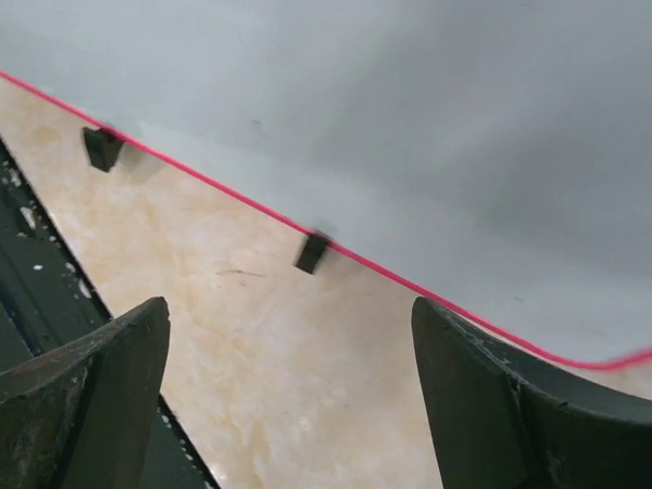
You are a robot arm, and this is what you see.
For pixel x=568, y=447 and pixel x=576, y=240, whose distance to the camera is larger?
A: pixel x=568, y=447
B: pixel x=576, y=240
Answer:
B
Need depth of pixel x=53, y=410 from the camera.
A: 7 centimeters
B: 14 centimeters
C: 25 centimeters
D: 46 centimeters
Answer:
A
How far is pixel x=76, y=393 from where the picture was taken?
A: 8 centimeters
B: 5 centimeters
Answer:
A
